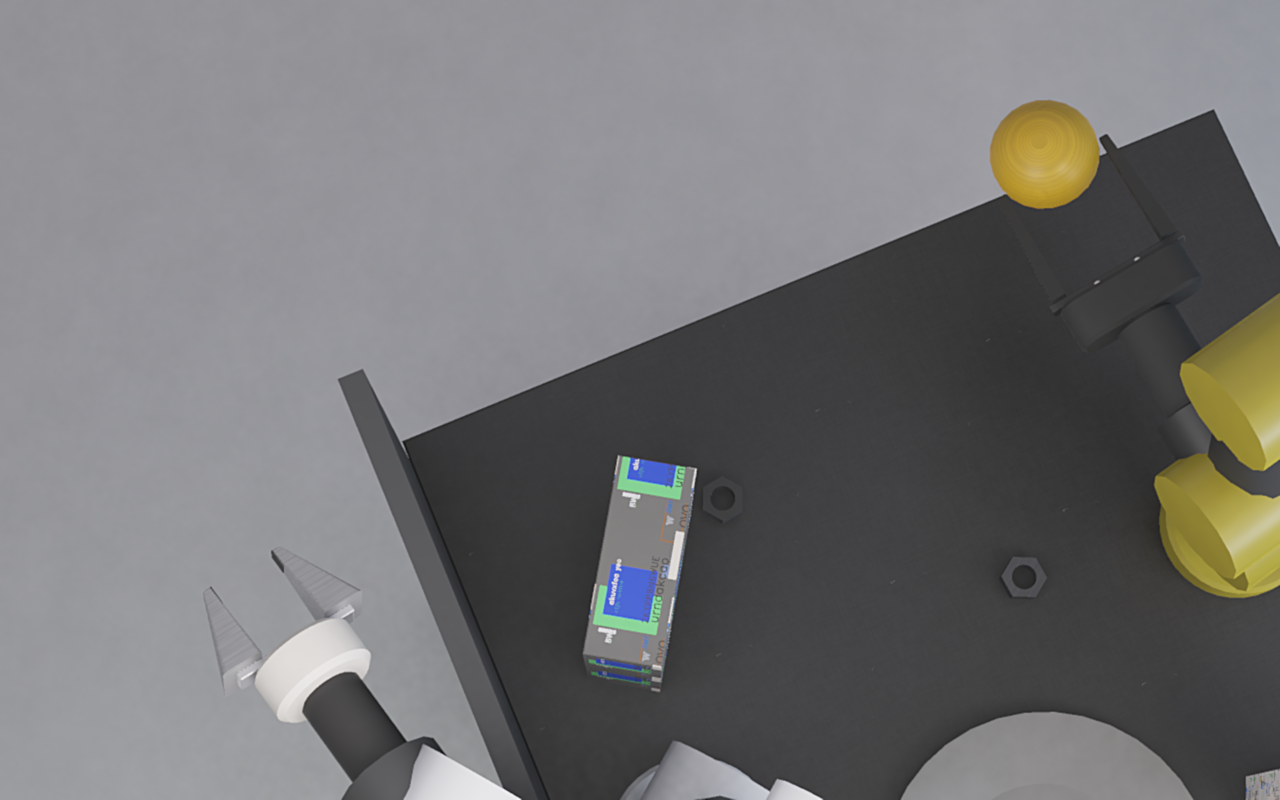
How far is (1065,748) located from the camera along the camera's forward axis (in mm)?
2134

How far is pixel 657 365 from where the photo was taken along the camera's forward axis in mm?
2206

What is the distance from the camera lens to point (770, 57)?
10.417 ft

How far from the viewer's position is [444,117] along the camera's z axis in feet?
10.37

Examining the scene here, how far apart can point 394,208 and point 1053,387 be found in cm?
115.2

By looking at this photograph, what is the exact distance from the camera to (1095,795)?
7.002ft

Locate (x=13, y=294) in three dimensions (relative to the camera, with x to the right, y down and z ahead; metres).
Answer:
(-0.736, -0.124, 3.121)

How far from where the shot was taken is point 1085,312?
1968 millimetres

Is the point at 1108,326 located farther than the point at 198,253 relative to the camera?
No

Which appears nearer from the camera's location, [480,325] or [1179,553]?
[1179,553]

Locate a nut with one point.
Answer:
(1032, 568)

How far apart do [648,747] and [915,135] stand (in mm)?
1216

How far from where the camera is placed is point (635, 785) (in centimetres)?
210.7

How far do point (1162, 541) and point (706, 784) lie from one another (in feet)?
1.53

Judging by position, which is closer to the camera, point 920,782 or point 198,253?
point 920,782

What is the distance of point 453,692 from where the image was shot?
9.947 ft

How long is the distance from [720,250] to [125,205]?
2.316 feet

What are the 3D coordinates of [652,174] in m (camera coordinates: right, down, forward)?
(0.015, -0.267, 3.148)
